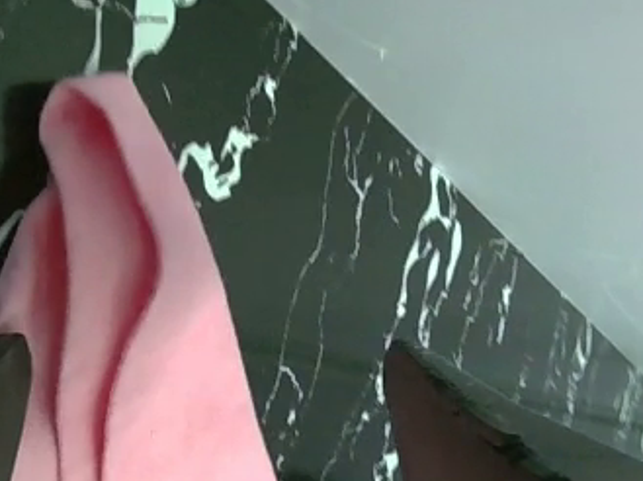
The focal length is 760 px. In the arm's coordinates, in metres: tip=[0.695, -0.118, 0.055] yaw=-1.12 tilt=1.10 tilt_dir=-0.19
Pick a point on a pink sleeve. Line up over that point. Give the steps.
Pink sleeve: at (155, 474)
Where the gripper would land: (136, 351)
Offset right in the image ~ 0.009 m
Offset up in the image ~ -0.030 m
Image right, in the arm's axes = (cos(yaw), sin(yaw)) = (cos(-1.12), sin(-1.12)) = (0.436, -0.900)
Image up, in the arm's axes = (-sin(yaw), cos(yaw)) = (0.900, 0.436)
Move = offset right * image right + offset up * image up = 0.009 * (0.436, -0.900) + (-0.030) * (0.900, 0.436) = (-0.023, -0.021) m
Goal = tip + move = (0.695, -0.118) + (-0.023, -0.021) = (0.672, -0.139) m
Length of the move = sqrt((-0.023)**2 + (-0.021)**2) = 0.031 m
Lined up before moving (within 0.02 m)? 0.031 >= 0.02, so no
